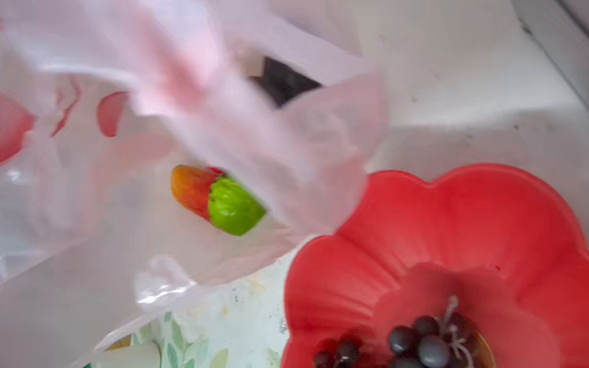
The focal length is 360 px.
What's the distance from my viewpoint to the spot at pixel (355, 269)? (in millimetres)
Its depth is about 281 millimetres.
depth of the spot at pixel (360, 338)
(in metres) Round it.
It's roughly 0.28 metres from the lens.
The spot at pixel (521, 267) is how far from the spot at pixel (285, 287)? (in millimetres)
It's about 170 millimetres.
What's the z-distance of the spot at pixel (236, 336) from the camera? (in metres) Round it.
Roughly 0.41 metres from the viewpoint.
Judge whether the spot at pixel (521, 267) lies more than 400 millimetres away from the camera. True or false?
false
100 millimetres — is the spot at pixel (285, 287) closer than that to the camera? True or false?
false
